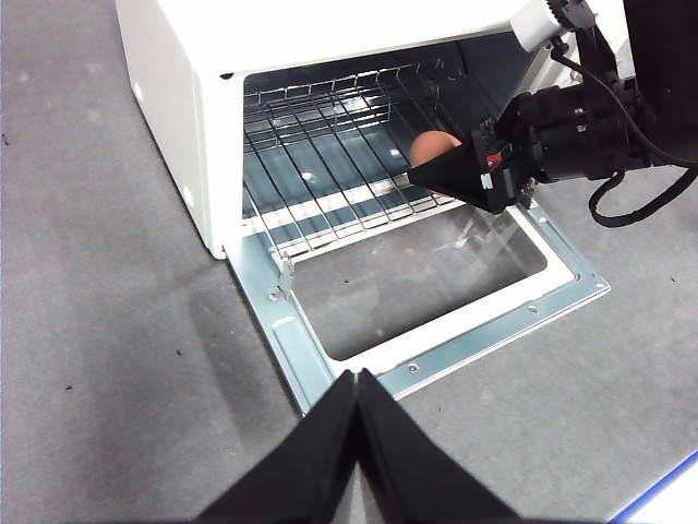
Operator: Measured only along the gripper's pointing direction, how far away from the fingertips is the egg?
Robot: 33.6 centimetres.
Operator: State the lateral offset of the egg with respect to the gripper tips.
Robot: 6.3 centimetres right.
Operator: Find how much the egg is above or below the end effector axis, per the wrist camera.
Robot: 1.6 centimetres up.
